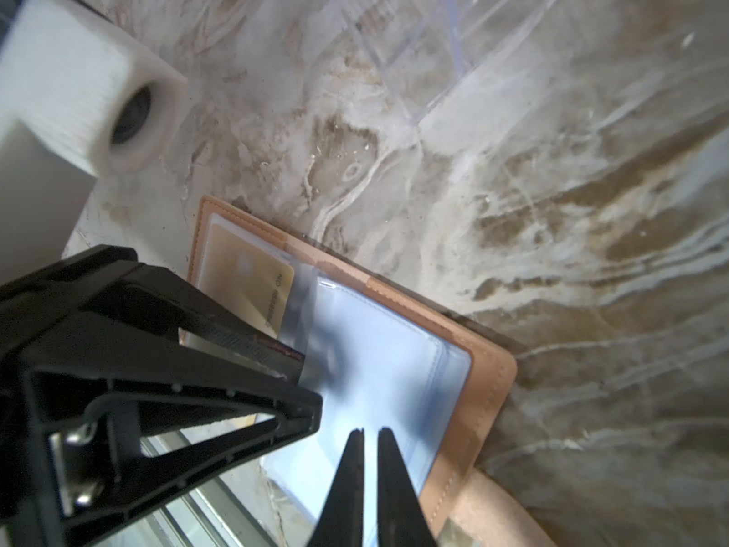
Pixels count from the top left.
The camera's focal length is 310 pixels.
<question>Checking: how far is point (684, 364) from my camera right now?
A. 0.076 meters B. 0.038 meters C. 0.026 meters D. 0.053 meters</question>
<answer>A.</answer>
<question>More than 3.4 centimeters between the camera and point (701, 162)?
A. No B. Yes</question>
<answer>B.</answer>
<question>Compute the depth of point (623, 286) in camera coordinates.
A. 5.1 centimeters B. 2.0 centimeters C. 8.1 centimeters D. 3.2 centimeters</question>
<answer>C.</answer>
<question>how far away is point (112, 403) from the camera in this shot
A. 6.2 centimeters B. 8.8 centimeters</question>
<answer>B.</answer>
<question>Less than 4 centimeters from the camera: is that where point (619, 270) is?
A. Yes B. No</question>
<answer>B.</answer>
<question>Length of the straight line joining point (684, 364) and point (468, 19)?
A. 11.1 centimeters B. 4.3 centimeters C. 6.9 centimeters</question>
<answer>A.</answer>
